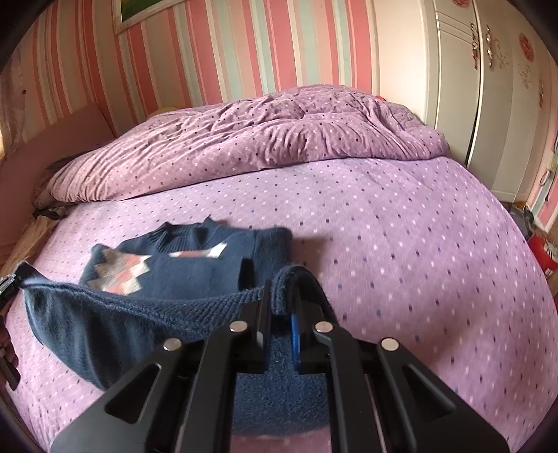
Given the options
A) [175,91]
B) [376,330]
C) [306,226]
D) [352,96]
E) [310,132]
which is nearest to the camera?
[376,330]

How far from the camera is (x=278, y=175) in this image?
1.936 feet

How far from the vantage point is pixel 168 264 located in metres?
0.35

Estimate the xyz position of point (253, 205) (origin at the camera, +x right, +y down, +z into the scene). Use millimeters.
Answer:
(-61, -56, 498)

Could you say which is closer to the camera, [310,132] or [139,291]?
[139,291]

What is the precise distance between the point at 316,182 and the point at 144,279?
455mm

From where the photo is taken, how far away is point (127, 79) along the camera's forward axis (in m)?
1.05

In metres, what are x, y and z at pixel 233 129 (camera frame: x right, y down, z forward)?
(-0.155, -0.334, 0.653)

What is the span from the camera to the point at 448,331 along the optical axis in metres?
0.22

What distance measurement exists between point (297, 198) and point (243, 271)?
24.4 cm

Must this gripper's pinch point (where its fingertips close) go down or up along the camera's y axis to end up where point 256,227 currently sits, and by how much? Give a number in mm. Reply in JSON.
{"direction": "up", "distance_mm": 41}

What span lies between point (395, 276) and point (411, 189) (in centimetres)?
27.4

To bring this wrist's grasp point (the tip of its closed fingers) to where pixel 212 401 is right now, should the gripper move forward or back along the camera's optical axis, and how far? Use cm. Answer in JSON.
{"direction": "back", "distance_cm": 8.8}

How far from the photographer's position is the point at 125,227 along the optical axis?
0.51m

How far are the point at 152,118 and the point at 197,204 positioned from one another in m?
0.81

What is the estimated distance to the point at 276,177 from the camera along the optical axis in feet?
1.91

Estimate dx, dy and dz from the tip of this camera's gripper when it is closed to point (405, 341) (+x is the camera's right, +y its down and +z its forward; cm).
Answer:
(17.3, 11.8, 10.1)

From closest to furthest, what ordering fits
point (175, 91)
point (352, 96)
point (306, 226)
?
point (306, 226), point (352, 96), point (175, 91)

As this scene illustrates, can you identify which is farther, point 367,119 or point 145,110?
point 145,110

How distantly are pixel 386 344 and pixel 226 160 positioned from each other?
24.05 inches

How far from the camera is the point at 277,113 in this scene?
2.226 feet

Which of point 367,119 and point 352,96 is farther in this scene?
point 352,96

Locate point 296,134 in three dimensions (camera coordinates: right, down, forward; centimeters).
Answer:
(5.0, -27.6, 58.2)

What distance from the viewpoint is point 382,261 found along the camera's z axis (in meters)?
0.33

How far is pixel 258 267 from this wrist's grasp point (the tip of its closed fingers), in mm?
190

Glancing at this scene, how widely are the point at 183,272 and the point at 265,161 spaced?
402 millimetres

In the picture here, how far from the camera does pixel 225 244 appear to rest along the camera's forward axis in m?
0.36
